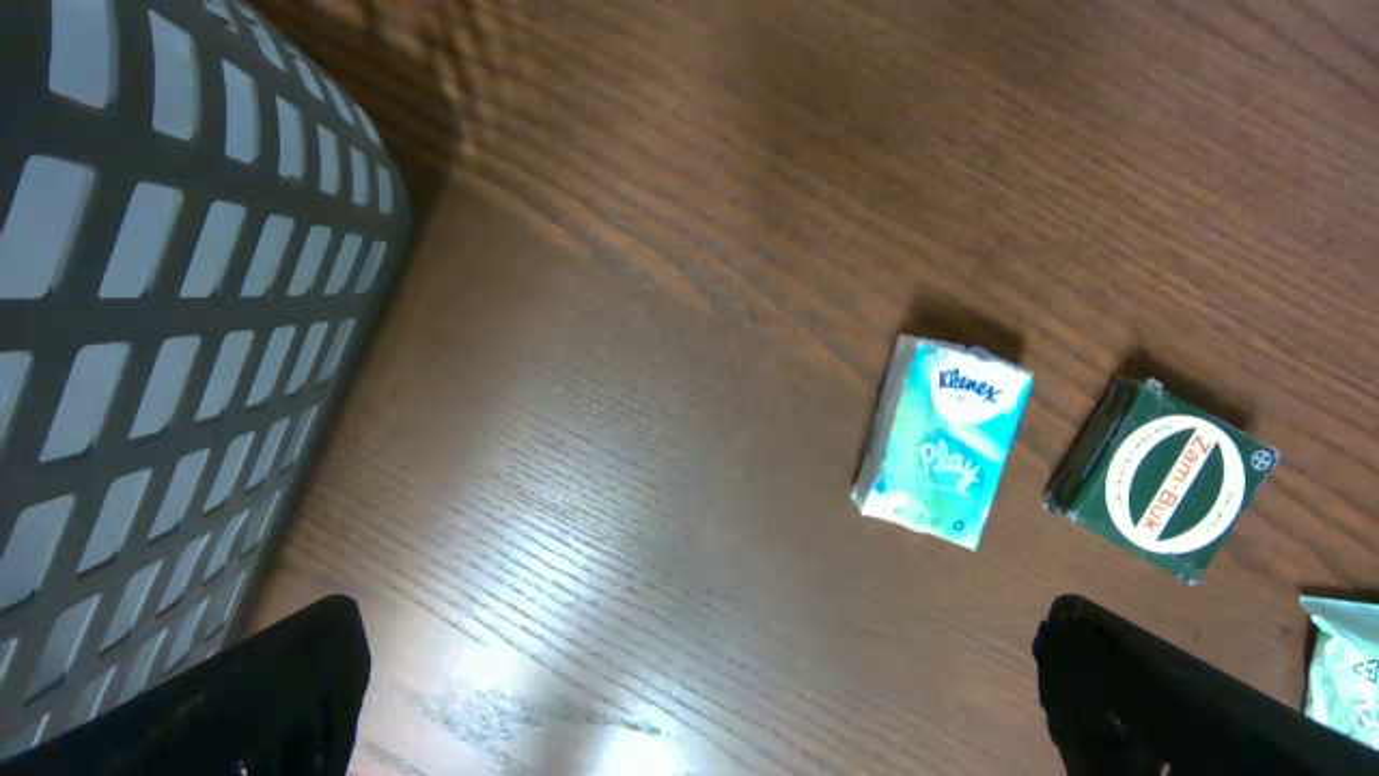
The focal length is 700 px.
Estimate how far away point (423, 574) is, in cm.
32.2
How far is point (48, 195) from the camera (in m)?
0.114
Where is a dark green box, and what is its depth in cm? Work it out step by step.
Location: (1166, 475)
Edges: (1120, 544), (1199, 407)
Size in pixels = √((1199 - 1120)² + (544 - 407)²) = 158 px
Actual size ≈ 6.2 cm
Depth = focal length · actual size / size in pixels = 700 · 6.2 / 158 = 27.5 cm
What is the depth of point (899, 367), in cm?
28.4
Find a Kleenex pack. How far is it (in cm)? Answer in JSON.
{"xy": [944, 440], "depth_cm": 27.5}
